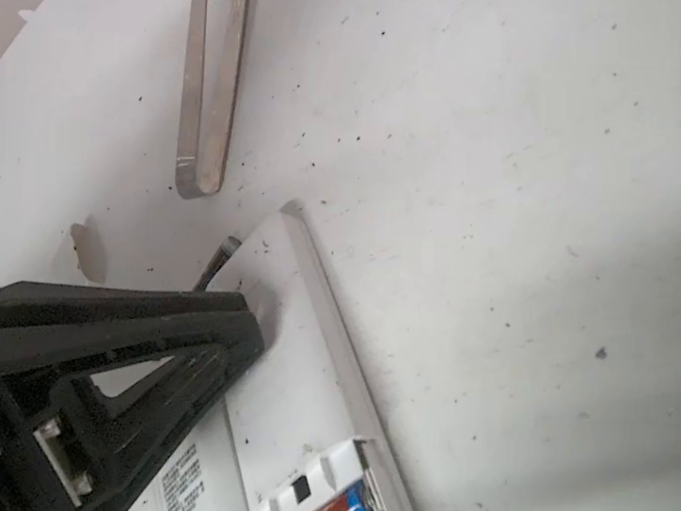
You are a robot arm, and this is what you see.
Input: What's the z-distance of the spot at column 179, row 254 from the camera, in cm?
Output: Close to 30.8cm.
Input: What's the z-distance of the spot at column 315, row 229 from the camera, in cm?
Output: Close to 23.9cm.
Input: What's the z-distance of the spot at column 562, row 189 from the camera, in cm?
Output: Close to 17.3cm.
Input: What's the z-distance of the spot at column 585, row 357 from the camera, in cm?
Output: Close to 15.8cm.
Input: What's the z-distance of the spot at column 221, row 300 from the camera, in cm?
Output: Close to 21.6cm.
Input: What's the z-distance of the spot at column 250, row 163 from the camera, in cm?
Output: Close to 28.0cm.
